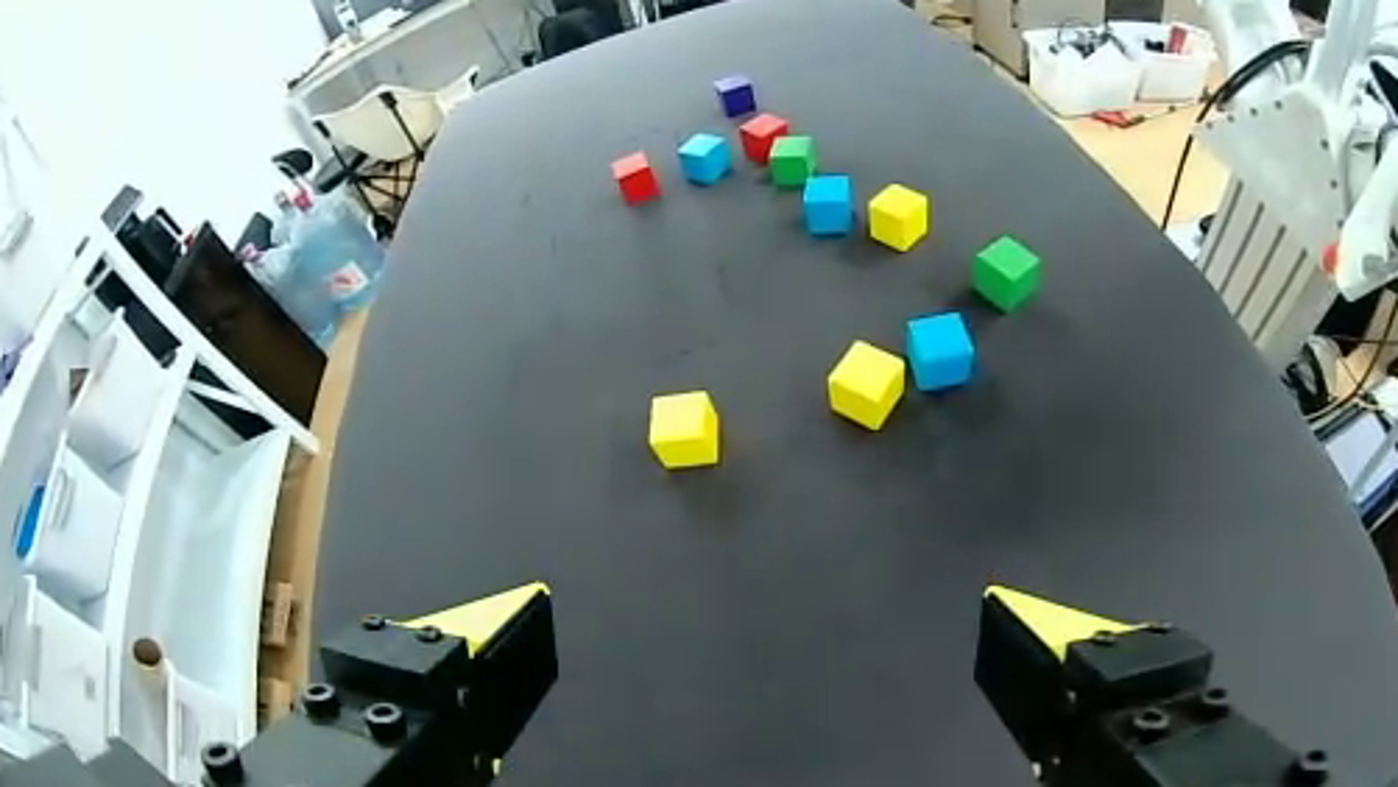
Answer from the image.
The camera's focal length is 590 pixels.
Operator: Is the yellow cube at pixel (869, 375) more than 2 centimetres in width?
(A) No
(B) Yes
Robot: B
